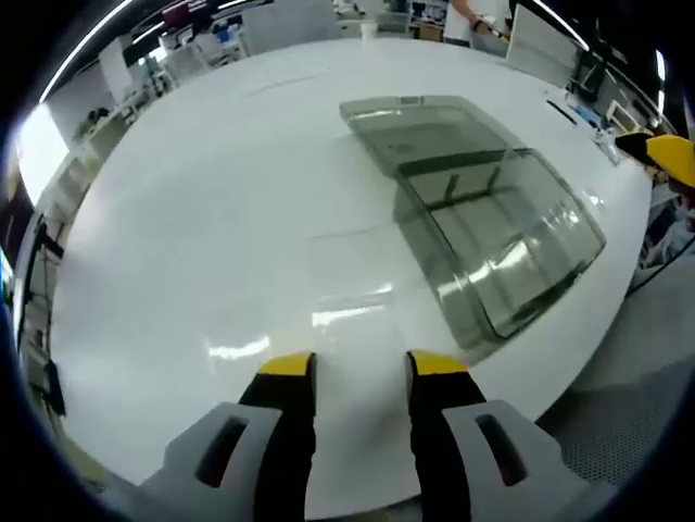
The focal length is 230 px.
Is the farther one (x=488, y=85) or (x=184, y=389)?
(x=488, y=85)

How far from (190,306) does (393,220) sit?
17.3cm

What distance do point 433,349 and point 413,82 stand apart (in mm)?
432

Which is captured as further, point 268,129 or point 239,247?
point 268,129

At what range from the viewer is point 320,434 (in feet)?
0.337

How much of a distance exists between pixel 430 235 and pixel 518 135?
11.86 inches

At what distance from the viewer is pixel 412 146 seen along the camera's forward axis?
0.577ft

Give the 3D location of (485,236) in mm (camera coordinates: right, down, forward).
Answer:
(104, -13, 166)

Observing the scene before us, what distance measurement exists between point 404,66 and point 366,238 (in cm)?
48.3

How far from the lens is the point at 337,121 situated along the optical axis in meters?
0.251

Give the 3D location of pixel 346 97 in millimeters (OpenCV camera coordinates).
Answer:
(-16, -233, 290)

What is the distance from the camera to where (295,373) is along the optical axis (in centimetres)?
8.4

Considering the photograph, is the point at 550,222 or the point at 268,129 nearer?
the point at 550,222

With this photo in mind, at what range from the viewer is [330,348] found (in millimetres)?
130

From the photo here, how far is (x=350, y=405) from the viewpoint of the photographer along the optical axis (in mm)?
113

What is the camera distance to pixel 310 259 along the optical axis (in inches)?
6.28

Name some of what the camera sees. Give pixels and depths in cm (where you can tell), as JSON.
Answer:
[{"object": "clear flat sheet", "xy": [350, 261]}, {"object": "white bench", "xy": [185, 218], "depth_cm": 18.3}]

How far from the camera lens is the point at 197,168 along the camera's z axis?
223 millimetres
